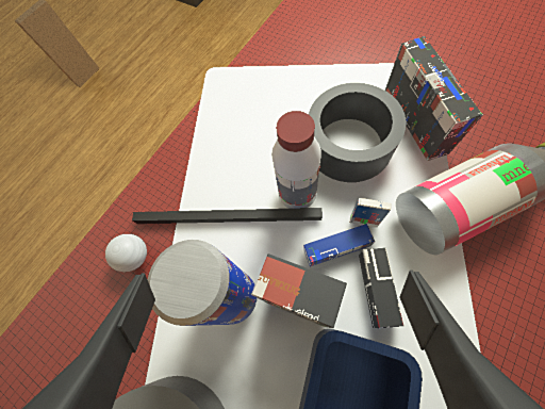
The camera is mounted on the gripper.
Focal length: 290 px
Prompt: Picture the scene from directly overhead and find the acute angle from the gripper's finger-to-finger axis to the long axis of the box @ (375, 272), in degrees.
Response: Around 86°

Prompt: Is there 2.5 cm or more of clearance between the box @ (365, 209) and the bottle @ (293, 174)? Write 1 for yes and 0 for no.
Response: 1

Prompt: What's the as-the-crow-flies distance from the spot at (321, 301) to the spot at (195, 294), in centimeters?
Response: Around 8.5 cm

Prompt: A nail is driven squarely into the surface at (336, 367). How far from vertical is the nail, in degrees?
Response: Around 0°

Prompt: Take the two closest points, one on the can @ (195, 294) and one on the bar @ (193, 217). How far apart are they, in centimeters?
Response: Around 5.5 cm

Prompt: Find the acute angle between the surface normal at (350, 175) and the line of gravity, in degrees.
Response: Around 90°

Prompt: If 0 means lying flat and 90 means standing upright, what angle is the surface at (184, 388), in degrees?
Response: Around 89°

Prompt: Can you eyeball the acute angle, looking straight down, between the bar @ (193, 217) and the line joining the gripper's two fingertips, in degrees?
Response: Around 1°

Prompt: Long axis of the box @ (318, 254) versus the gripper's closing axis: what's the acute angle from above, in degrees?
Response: Around 17°

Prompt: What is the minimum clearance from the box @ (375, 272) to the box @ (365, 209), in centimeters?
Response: Around 2.8 cm

